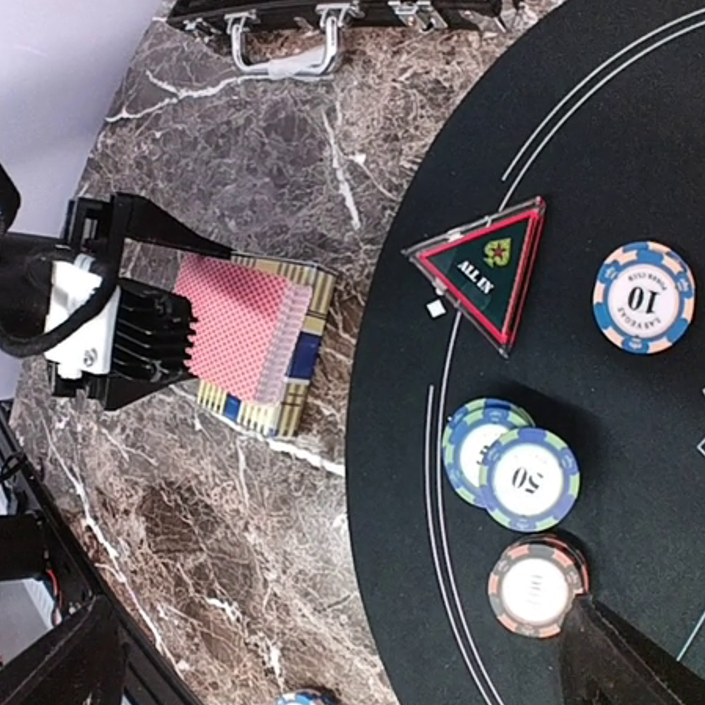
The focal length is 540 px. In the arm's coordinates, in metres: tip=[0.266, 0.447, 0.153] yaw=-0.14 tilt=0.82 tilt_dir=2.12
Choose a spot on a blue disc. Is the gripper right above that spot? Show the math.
Blue disc: at (531, 479)
Spot straight below the gripper: (526, 538)
Offset right in the image ≈ 0.005 m
Offset up in the image ≈ 0.024 m
Image right, in the arm's axes = (cos(yaw), sin(yaw)) = (cos(-0.14), sin(-0.14)) = (0.990, -0.140)
Image up, in the arm's axes = (-sin(yaw), cos(yaw)) = (0.140, 0.990)
Move = offset right × image right + offset up × image up = 0.005 × (0.990, -0.140) + 0.024 × (0.140, 0.990) = (0.008, 0.023) m
New position = tip + move = (0.266, 0.447) + (0.008, 0.023) = (0.274, 0.470) m
Distance to move = √(0.008² + 0.023²) = 0.024 m
Lined up (within 0.02 m)? 0.024 ≥ 0.02, so no
